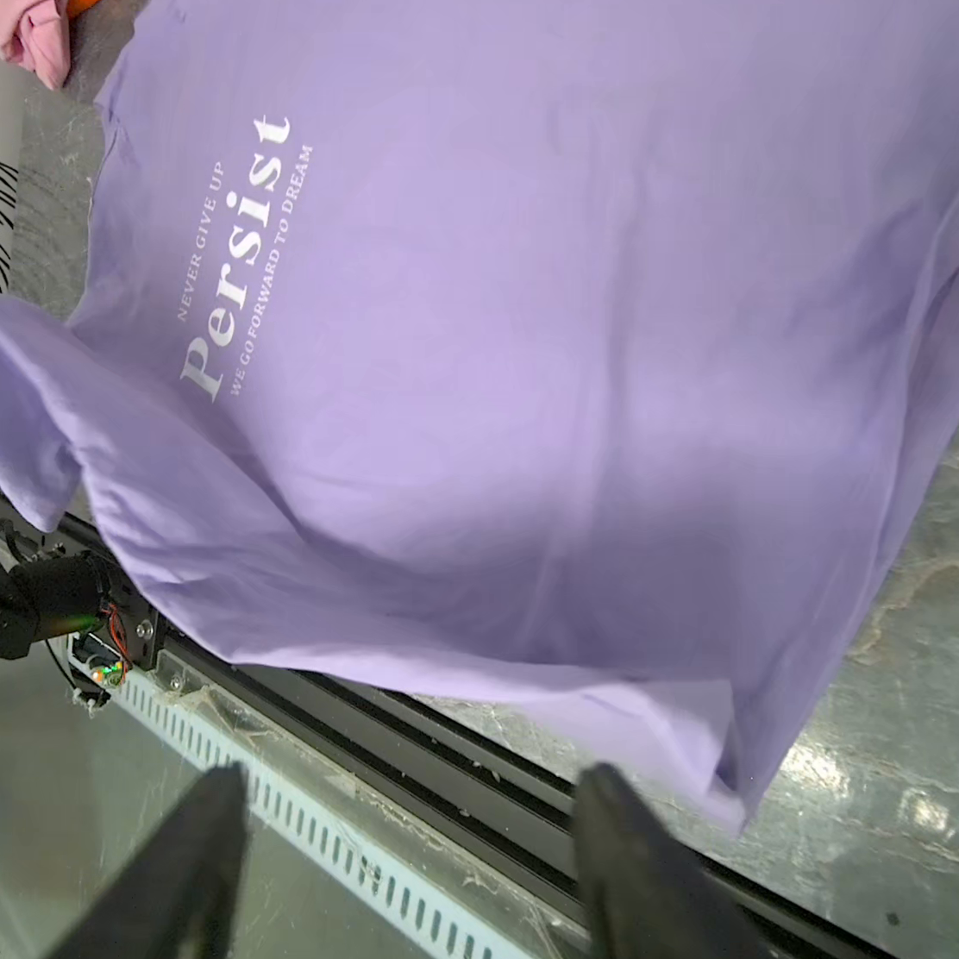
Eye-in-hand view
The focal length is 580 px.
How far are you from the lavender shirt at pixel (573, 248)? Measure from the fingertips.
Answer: roughly 0.261 m
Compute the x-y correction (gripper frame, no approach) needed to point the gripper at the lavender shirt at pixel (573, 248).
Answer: right by 0.080 m, then up by 0.049 m
